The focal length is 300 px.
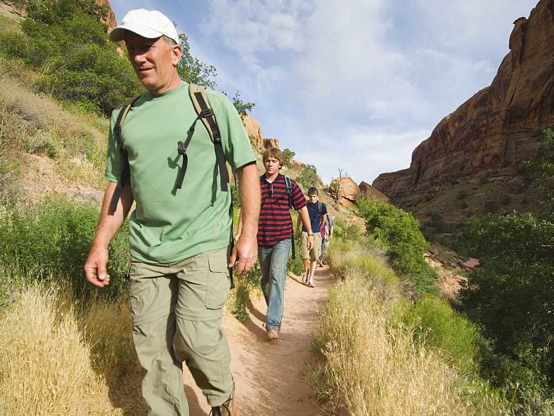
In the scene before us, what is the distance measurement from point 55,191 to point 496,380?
860 cm

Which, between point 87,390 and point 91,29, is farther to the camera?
point 91,29

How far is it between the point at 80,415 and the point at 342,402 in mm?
1747

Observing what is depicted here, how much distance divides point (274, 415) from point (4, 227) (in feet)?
9.40

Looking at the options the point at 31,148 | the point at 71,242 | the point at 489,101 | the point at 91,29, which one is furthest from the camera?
the point at 489,101

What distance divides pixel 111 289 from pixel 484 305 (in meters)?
13.9

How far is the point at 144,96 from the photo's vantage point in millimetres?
1808

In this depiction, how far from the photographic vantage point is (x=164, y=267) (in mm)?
1579

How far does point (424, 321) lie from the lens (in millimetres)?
3510

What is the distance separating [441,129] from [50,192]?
84460 millimetres

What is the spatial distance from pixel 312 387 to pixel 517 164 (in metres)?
57.0

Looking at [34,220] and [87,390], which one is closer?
[87,390]

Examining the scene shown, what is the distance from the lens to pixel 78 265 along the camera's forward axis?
114 inches

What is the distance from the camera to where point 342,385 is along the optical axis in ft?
7.24

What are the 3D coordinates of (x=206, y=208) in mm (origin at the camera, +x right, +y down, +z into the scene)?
(-380, 3, 1611)

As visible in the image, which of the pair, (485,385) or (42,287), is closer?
(42,287)

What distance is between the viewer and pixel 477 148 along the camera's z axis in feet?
183

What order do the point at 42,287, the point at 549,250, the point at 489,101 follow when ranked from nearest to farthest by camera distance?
the point at 42,287, the point at 549,250, the point at 489,101

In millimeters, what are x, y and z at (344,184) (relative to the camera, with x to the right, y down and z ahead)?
(8769, -3078, 38656)

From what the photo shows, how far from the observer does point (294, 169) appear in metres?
65.8

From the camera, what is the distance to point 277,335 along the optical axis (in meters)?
3.58

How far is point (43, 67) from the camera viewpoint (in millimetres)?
11164

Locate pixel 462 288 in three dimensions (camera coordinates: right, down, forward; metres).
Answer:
(9.61, 4.17, 15.52)
